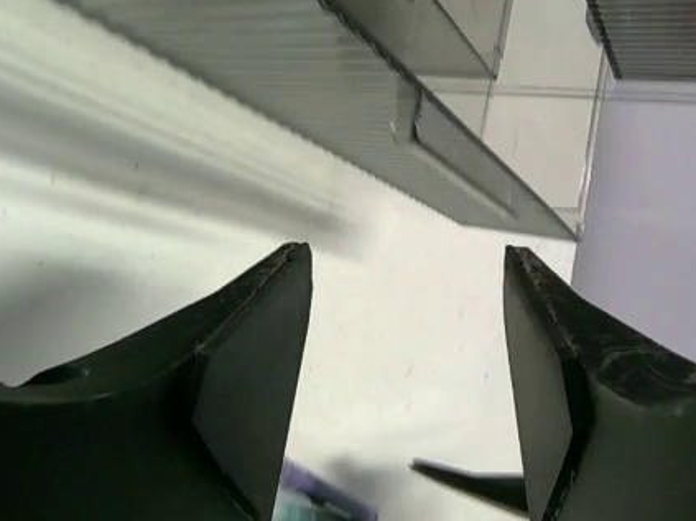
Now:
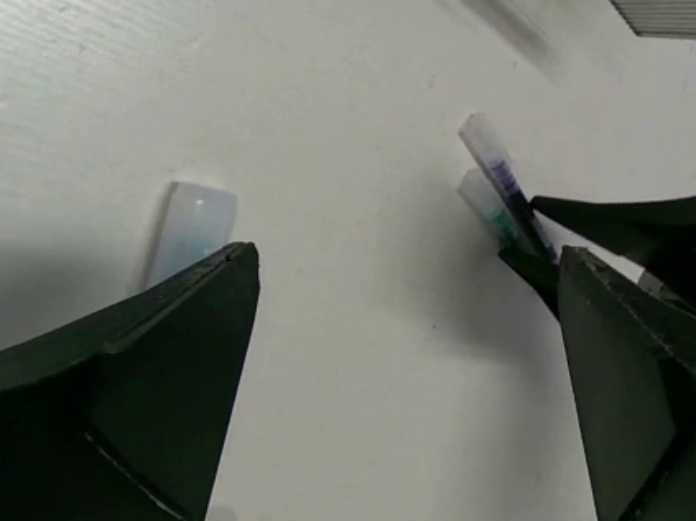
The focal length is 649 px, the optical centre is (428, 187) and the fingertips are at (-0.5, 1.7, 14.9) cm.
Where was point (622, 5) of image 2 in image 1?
[438, 207]
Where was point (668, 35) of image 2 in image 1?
[494, 228]
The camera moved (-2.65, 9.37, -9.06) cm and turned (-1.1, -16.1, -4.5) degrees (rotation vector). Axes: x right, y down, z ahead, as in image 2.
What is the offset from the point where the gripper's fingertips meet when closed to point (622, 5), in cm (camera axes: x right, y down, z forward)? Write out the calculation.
In image 1: (438, 207)
Lens distortion: small
Without the rotation = (438, 207) rotated by (1.1, 16.1, 4.5) degrees = (625, 203)
Shift in y = 203 - 5 = 198 px
Pixels from centre = 203 - 187 = 16 px
Depth = (focal length * move down - pixels from centre * move ahead) / shift = (649 * 9.37 - 16 * (-9.06)) / 198 = (6081.13 - (-144.96)) / 198 = 6226.09 / 198 = 31.4 cm
Right of the camera = (x - centre x) * depth / focal length = (622 - 428) * 31.4 / 649 = 9.4 cm
Down from the camera = (y - centre y) * depth / focal length = (5 - 187) * 31.4 / 649 = -8.8 cm
From the fingertips = (right, down, depth) - fingertips = (9.4, -8.8, 31.4) - (-0.5, 1.7, 14.9) = (9.9, -10.5, 16.5) cm
Between the fingers? no
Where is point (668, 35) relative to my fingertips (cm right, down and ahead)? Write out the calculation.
In image 1: (494, 228)
Lens distortion: small
Without the rotation = (494, 228) rotated by (1.1, 16.1, 4.5) degrees = (685, 231)
Shift in y = 231 - 35 = 196 px
Pixels from centre = 231 - 187 = 44 px
Depth = (focal length * move down - pixels from centre * move ahead) / shift = (649 * 9.37 - 44 * (-9.06)) / 196 = (6081.13 - (-398.64)) / 196 = 6479.77 / 196 = 33.1 cm
Right of the camera ≈ 12.4 cm
Down from the camera ≈ -7.8 cm
From the fingertips = (right, down, depth) - fingertips = (12.4, -7.8, 33.1) - (-0.5, 1.7, 14.9) = (12.9, -9.5, 18.2) cm
Between the fingers? no
